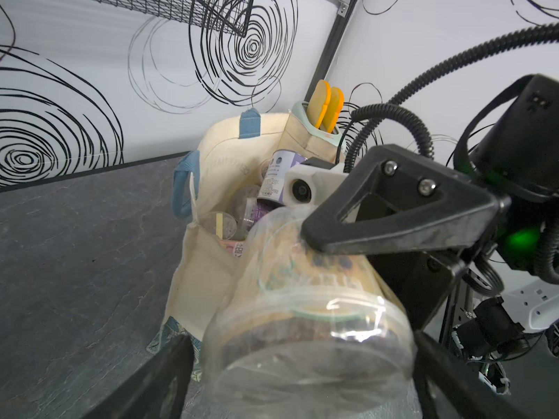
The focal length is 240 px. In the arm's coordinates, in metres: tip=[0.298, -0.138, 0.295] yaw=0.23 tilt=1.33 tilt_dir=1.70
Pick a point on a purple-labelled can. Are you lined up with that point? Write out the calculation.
Purple-labelled can: pixel (286, 159)
Where the gripper would land, going straight down: (299, 344)
Error right in the picture ≈ 0.015 m (measured parallel to the ground, though from here the point appears left of the landing spot)
Error up in the picture ≈ 0.287 m
Picture right, in the arm's axes = (cos(yaw), sin(yaw)) = (cos(0.23), sin(0.23)) = (0.974, 0.228)
Picture up, in the arm's axes = (-sin(yaw), cos(yaw)) = (-0.228, 0.974)
Move = error right × picture right + error up × picture up = 0.015 × (0.974, 0.228) + 0.287 × (-0.228, 0.974) = (-0.051, 0.283) m
Goal = tip + move = (0.298, -0.138) + (-0.051, 0.283) = (0.247, 0.145) m
Length of the move = √((-0.051)² + 0.283²) = 0.288 m
Lined up (within 0.02 m)? 0.288 ≥ 0.02, so no
